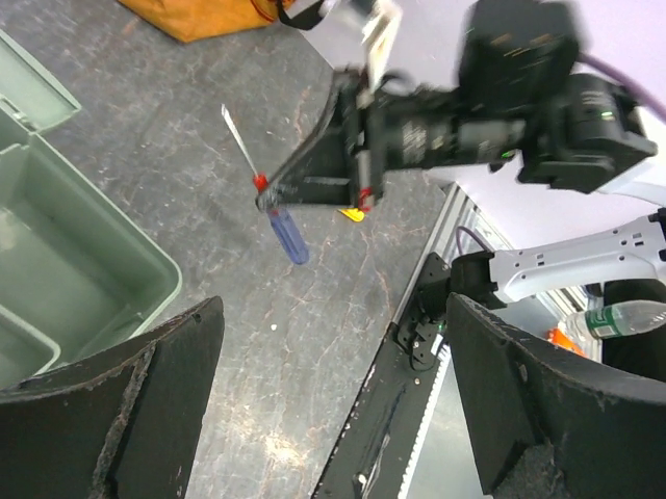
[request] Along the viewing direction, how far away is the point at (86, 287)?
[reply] Somewhere near 39.7 cm.
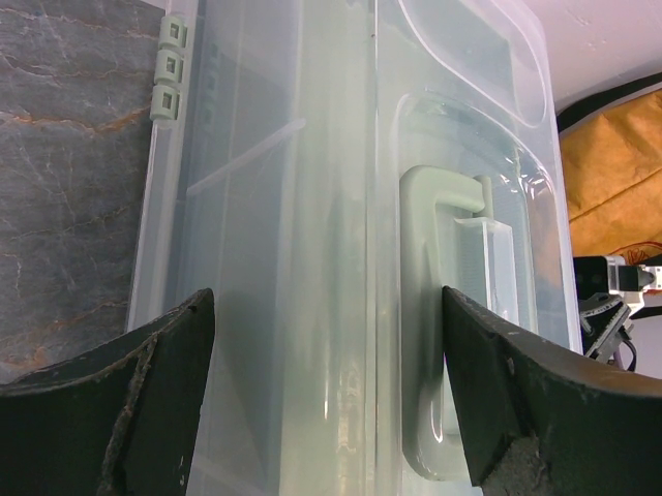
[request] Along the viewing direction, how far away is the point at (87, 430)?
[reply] Somewhere near 7.0 cm.
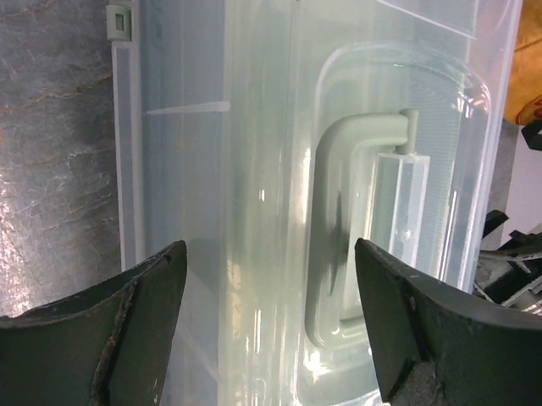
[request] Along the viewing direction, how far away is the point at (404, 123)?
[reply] Somewhere near 15.8 cm.
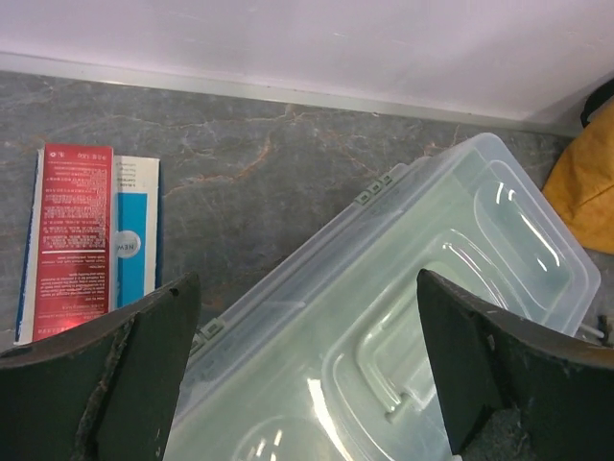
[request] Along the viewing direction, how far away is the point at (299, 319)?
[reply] Somewhere near 24.2 cm.
